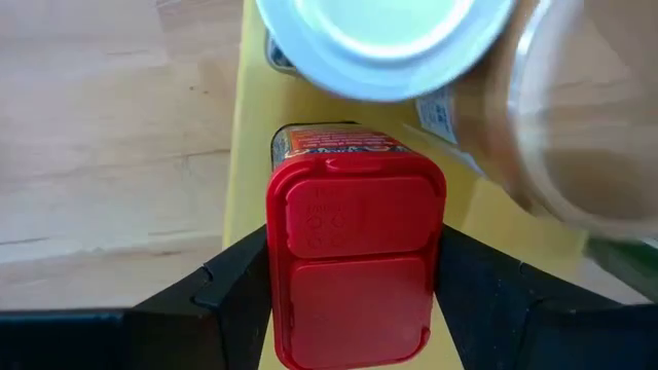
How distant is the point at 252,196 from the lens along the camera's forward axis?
0.181 metres

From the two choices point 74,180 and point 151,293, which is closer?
point 74,180

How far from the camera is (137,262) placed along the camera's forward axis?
0.636 feet

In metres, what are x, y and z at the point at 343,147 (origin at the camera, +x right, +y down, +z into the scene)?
(0.005, -0.009, 0.091)

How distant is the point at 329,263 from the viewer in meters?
0.086

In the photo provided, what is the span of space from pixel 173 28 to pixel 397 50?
0.137m

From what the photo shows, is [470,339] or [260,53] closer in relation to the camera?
[470,339]

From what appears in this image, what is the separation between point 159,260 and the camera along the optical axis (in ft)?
0.634

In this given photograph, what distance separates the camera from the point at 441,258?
0.092m

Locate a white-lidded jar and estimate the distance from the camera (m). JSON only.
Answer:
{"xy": [386, 42], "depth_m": 0.057}

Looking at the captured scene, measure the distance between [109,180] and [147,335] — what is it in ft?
0.556

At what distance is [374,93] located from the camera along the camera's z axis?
0.061 meters

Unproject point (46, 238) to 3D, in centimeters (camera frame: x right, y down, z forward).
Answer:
(-15.9, 3.3, 18.8)

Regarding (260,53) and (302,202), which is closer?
(302,202)

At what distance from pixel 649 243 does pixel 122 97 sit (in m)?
0.251

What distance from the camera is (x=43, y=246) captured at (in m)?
0.190

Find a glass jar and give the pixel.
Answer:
(576,123)

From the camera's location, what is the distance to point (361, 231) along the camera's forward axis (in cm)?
8.4

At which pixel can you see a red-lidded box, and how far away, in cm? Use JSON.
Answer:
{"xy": [355, 217], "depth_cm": 8.3}

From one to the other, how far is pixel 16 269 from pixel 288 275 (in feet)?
0.673
